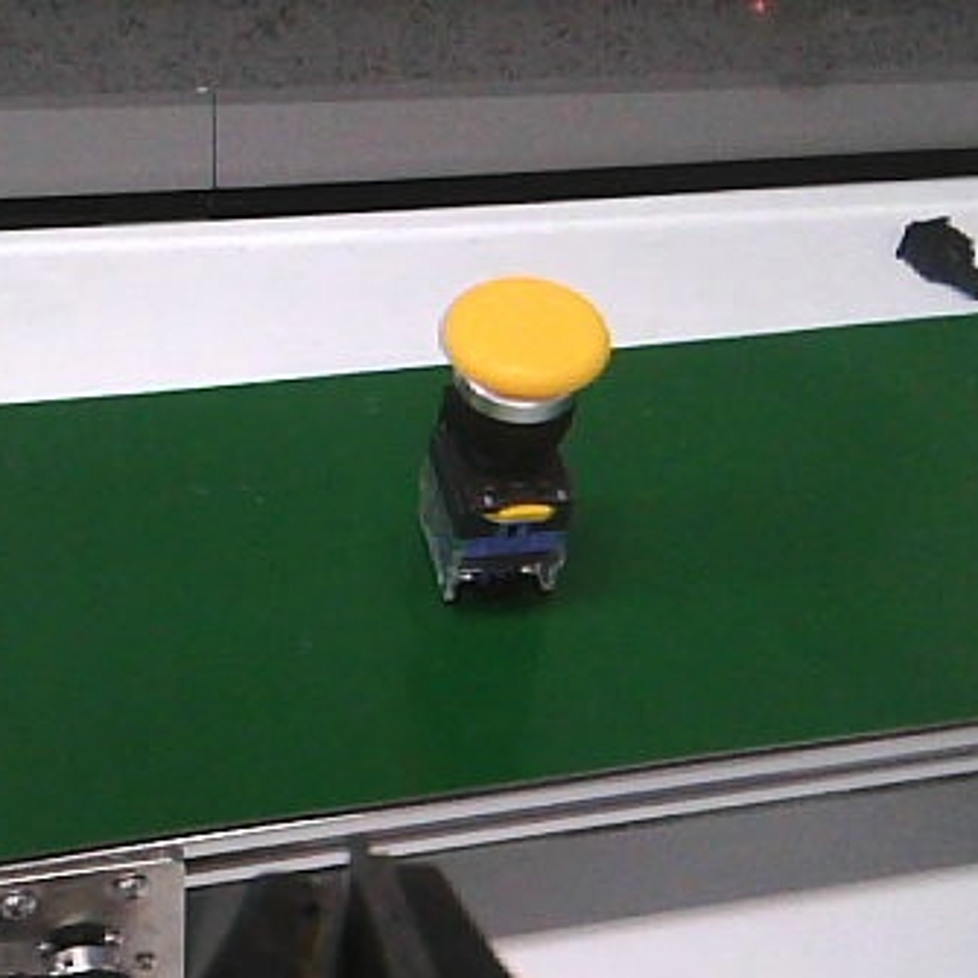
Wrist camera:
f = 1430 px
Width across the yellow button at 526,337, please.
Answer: 1.4 inches
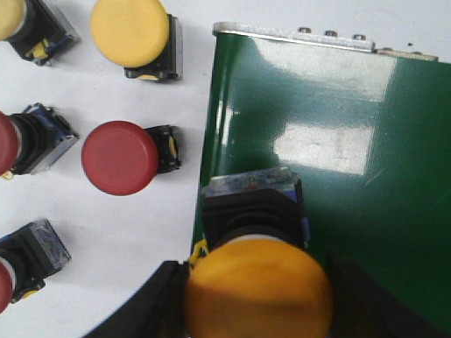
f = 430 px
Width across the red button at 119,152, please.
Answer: 1.5 inches
